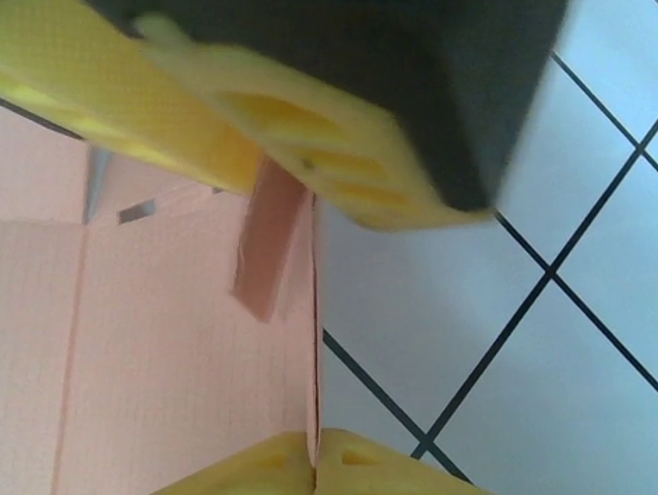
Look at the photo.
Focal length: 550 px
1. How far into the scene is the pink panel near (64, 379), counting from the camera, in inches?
6.9 inches
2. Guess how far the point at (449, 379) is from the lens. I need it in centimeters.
22.4 centimeters
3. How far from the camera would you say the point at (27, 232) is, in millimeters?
184 millimeters
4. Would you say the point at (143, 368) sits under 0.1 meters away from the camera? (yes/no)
no
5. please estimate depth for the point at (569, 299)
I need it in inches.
10.1 inches
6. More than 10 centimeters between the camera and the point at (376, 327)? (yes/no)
yes
